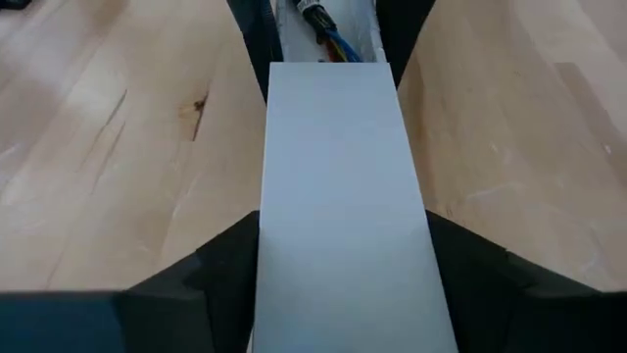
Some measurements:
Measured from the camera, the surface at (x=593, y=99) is 0.184 meters away.
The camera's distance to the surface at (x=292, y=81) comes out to 0.121 meters.
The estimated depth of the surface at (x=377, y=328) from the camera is 0.075 meters.
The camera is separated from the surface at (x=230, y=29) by 0.227 meters.
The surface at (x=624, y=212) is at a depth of 0.146 meters.
